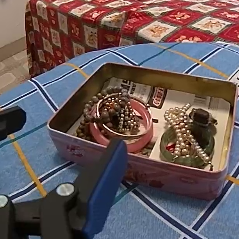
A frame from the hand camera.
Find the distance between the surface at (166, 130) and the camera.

About 10.9 inches.

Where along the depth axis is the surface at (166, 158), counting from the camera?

About 10.4 inches.

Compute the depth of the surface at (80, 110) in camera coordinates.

About 13.0 inches.

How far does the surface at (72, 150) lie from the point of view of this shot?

About 10.4 inches.

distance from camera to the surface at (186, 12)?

About 23.9 inches.

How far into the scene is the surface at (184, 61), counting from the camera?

About 15.6 inches.

